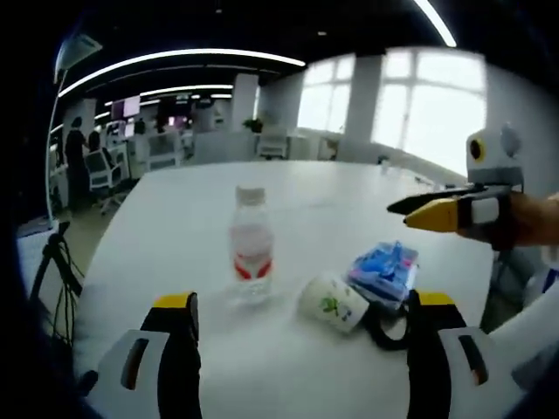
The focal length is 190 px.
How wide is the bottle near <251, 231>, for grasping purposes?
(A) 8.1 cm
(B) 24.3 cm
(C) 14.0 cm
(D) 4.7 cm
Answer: (D) 4.7 cm
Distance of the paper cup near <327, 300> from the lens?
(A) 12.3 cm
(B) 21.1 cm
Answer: (B) 21.1 cm
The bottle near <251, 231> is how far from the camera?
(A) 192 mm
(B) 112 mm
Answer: (A) 192 mm
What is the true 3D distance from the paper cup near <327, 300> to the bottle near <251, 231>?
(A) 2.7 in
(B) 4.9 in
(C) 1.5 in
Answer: (B) 4.9 in
